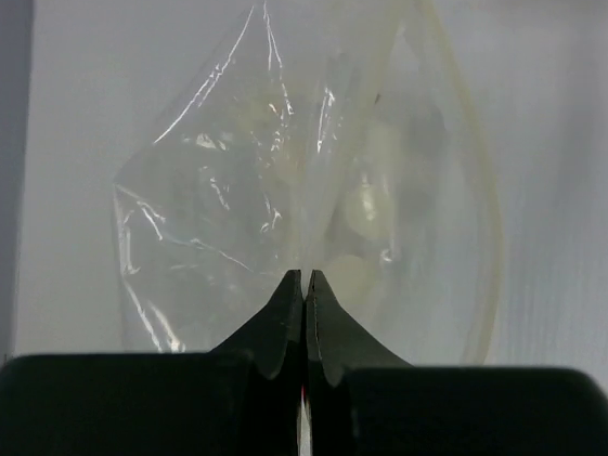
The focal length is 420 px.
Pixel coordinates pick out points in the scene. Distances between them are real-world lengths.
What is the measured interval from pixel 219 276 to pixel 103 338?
141mm

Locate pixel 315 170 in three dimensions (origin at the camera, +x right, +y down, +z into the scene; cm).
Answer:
(0.8, -3.7, 27.6)

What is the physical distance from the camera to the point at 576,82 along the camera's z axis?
0.220 metres

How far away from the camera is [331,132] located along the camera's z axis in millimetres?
273

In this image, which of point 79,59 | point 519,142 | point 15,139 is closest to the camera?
point 519,142

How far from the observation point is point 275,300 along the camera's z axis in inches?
4.42

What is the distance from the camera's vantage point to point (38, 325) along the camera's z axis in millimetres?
400

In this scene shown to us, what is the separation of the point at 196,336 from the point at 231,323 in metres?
0.034

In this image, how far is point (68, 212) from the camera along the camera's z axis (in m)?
0.383

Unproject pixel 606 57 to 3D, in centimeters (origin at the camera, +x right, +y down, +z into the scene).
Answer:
(15.5, -8.7, 21.5)

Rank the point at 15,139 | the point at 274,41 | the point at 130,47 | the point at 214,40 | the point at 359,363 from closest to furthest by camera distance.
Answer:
1. the point at 359,363
2. the point at 274,41
3. the point at 214,40
4. the point at 130,47
5. the point at 15,139

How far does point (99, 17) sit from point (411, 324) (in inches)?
14.31

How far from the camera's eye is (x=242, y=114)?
301mm

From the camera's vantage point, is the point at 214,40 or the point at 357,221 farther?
the point at 214,40

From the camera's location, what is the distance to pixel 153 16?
1.123ft

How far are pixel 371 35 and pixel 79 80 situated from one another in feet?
0.885

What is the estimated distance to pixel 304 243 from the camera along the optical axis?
0.918 ft

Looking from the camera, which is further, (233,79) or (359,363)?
(233,79)

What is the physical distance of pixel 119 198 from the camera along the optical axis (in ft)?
1.148

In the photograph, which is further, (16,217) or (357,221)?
(16,217)

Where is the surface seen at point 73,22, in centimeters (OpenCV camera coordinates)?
(-21.1, -18.9, 38.2)

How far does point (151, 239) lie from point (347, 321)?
267 millimetres

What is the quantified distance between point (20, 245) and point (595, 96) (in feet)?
1.708
